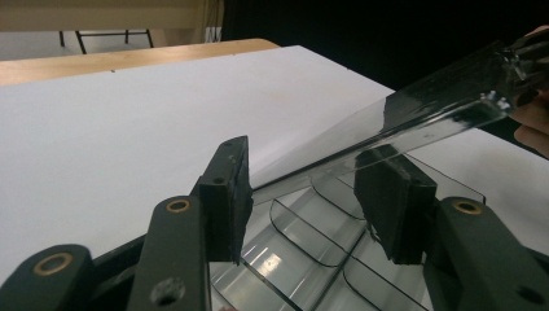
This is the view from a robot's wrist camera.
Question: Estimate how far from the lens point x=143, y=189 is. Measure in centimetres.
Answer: 20.4 centimeters, roughly.

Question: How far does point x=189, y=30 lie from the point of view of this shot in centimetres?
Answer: It's roughly 159.9 centimeters from the lens.

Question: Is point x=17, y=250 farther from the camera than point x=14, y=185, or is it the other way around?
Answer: Point x=14, y=185 is farther.

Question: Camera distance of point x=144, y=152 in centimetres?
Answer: It's 23.5 centimeters away.

